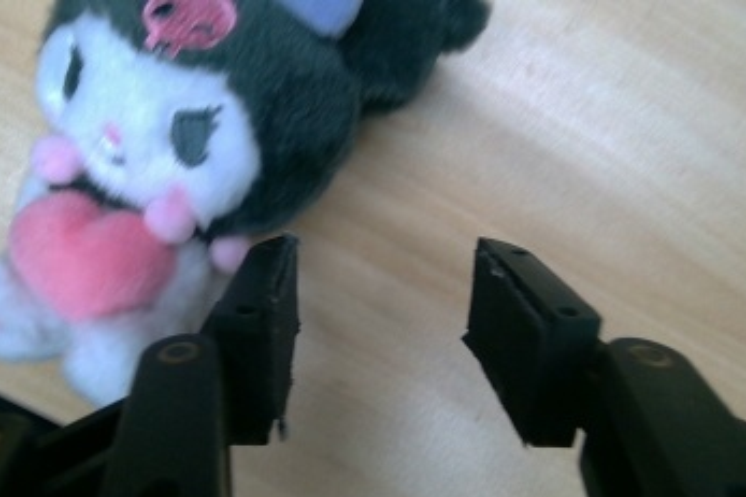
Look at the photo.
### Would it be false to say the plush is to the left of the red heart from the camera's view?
yes

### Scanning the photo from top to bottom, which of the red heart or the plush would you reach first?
the plush

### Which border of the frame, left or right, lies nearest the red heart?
left

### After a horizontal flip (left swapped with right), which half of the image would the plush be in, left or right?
right

